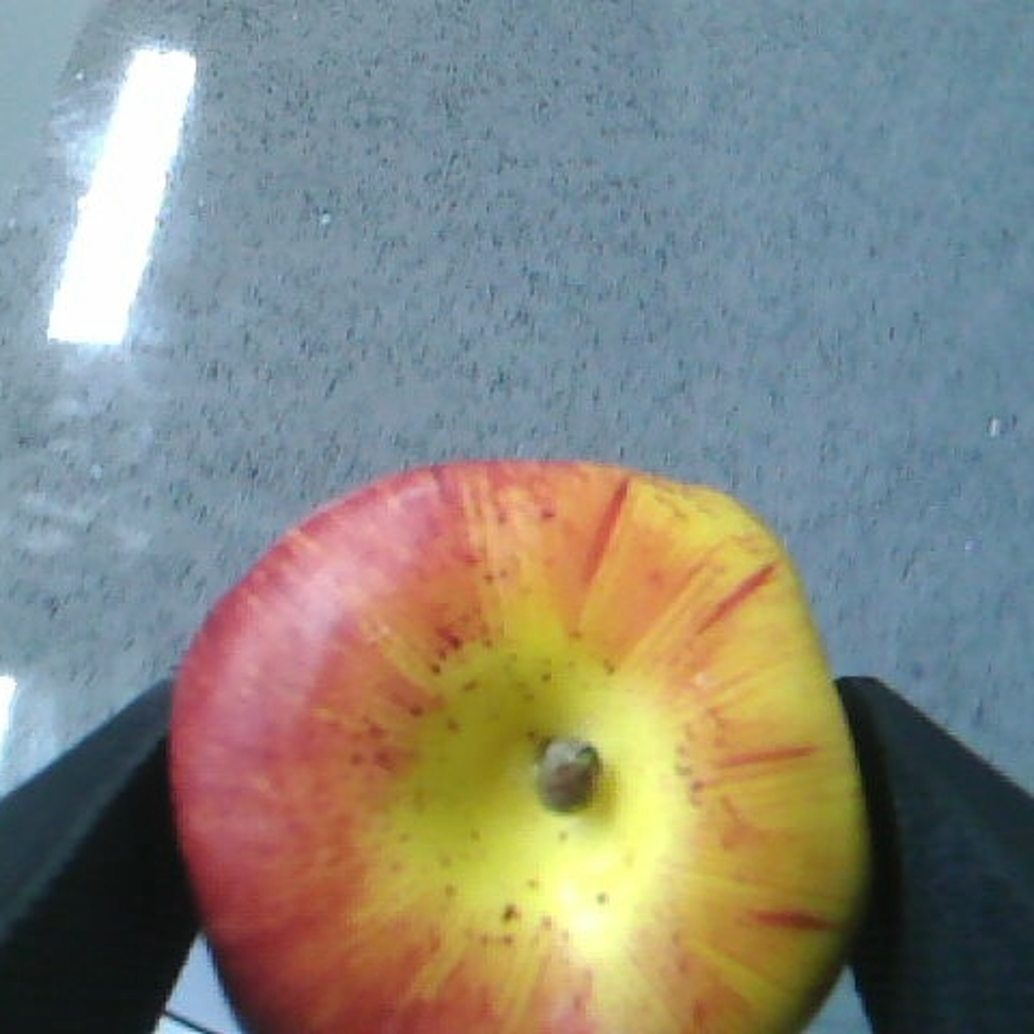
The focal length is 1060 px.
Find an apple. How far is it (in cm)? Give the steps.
Location: (513, 759)
Endpoints: (171, 747), (851, 747)
Apparent span = 851 - 171 = 680 px
True span ~ 5.9 cm
Distance = focal length * true span / apparent span = 1060 * 5.9 / 680 = 9.2 cm
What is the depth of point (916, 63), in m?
0.523
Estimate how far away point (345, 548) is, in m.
0.094
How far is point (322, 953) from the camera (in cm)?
8.4
